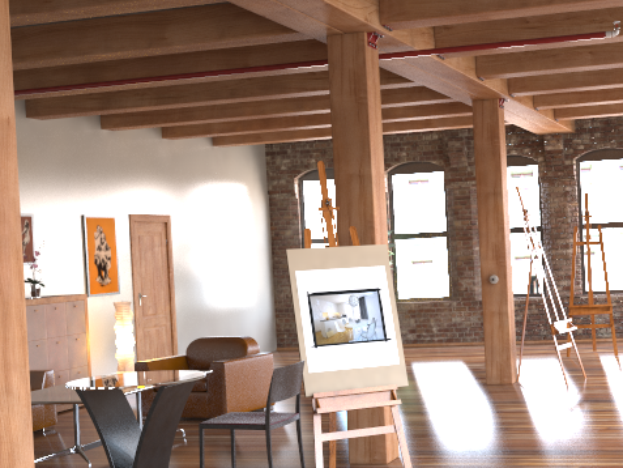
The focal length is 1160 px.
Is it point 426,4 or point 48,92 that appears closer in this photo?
point 426,4

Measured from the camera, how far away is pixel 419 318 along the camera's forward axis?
1770 centimetres

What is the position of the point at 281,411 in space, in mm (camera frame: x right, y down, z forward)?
(-288, 1732, 11373)

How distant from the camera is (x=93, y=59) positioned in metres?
9.27

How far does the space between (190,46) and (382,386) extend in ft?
10.2

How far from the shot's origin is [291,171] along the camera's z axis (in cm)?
1842

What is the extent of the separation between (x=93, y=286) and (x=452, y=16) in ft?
23.0

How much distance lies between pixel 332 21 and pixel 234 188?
971 centimetres

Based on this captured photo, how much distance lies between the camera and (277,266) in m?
18.6

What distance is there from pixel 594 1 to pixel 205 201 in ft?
31.4

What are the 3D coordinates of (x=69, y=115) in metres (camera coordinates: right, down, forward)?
(-2.56, -1.26, 12.72)

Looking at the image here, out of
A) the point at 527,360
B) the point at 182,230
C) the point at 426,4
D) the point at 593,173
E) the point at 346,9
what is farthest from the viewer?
the point at 593,173

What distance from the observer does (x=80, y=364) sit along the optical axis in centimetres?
1270

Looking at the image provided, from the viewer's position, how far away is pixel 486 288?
12.4 metres

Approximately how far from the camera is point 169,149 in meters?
15.7

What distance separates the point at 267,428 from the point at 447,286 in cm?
1224

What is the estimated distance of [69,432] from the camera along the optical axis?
10.9 metres

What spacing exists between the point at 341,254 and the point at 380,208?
36.5 inches

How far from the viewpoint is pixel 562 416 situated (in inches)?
388

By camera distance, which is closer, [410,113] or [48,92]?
[48,92]

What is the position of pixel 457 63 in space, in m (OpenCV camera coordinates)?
(1.31, -1.52, 10.28)

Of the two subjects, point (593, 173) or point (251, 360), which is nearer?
point (251, 360)

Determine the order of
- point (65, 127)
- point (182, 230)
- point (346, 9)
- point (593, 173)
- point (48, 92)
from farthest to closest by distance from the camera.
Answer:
point (593, 173) > point (182, 230) > point (65, 127) > point (48, 92) > point (346, 9)
